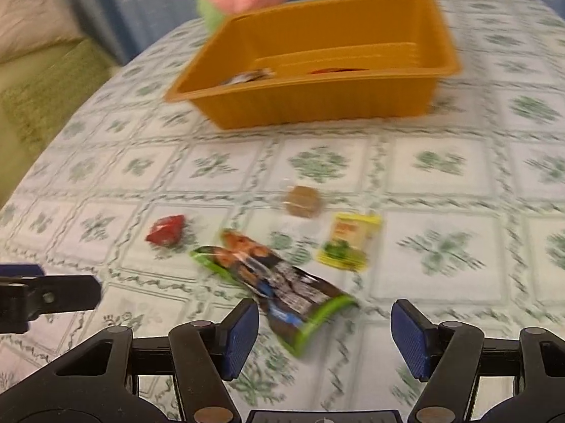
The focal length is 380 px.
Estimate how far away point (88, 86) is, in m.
1.08
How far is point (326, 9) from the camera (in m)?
0.42
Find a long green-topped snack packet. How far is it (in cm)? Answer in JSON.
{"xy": [298, 301], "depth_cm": 20.6}
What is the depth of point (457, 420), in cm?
5.5
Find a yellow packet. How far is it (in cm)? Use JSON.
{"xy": [345, 246], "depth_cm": 23.8}
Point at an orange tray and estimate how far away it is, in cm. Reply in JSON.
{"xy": [396, 36], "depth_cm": 43.2}
